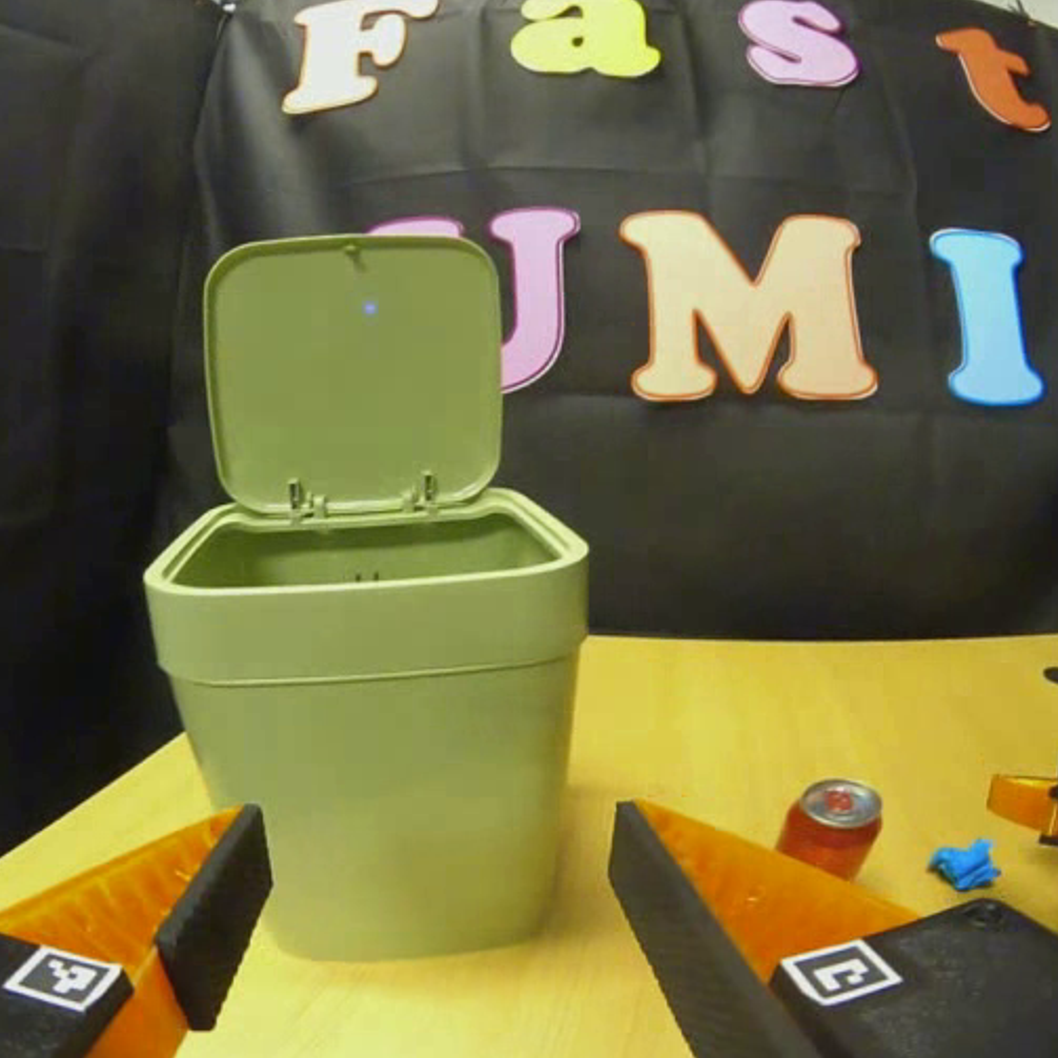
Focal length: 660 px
How distant is the green bin seen at x=367, y=598 from the red pop can seen at x=833, y=823? Answer in centimetres. Just the number.
29.7
Quick one: is the green bin seen at x=367, y=598 under 9 centimetres wide? Return a boolean.
False
camera to the green bin seen at x=367, y=598 distance pls
Answer in centimetres. Just the number.
26.7
